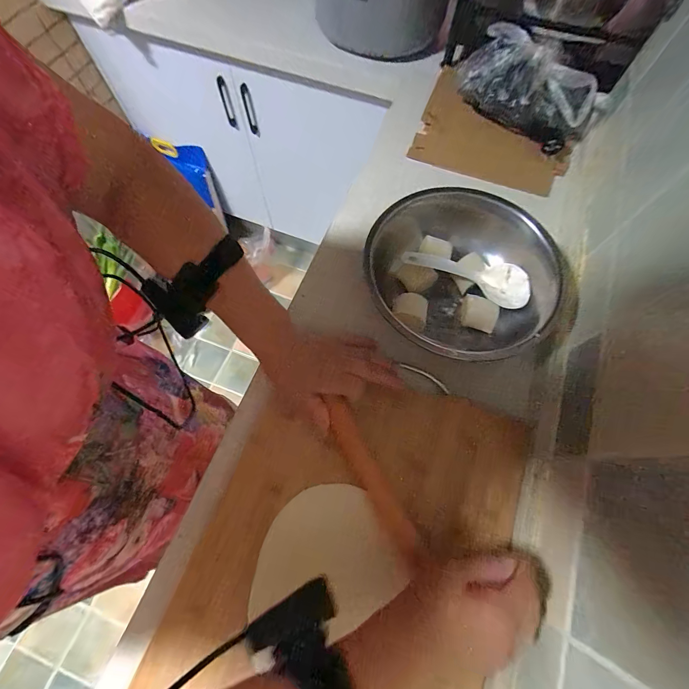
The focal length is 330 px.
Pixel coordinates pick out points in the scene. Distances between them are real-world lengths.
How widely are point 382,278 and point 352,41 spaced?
26.29 inches

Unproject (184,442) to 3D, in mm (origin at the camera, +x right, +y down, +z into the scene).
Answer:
(-225, 137, 464)

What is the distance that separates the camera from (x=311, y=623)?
262 millimetres

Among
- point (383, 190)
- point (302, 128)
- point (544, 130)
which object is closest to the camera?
point (544, 130)

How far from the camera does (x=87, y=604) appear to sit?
3.295 feet

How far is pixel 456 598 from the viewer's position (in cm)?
29.3

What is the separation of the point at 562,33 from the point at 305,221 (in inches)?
33.84

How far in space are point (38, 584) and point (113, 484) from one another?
8.6 cm

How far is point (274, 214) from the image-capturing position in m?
1.27

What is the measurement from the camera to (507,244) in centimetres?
48.3

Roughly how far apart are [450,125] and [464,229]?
0.991ft

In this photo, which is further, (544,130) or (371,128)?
(371,128)

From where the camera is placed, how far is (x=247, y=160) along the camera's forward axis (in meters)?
1.08

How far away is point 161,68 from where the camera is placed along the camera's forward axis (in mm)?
913

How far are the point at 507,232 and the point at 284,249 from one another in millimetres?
1165

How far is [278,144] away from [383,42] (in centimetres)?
40.8

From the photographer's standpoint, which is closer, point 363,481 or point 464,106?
point 363,481

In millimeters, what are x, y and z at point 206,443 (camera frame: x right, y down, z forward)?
(-226, 161, 540)

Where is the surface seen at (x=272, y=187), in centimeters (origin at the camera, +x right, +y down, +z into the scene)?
(-25.5, -55.5, 116.6)

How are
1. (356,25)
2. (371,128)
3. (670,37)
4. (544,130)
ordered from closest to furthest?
(670,37) → (544,130) → (356,25) → (371,128)

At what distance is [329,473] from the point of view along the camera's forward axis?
38.6 cm

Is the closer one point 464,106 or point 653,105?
point 653,105

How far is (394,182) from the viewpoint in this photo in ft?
3.25
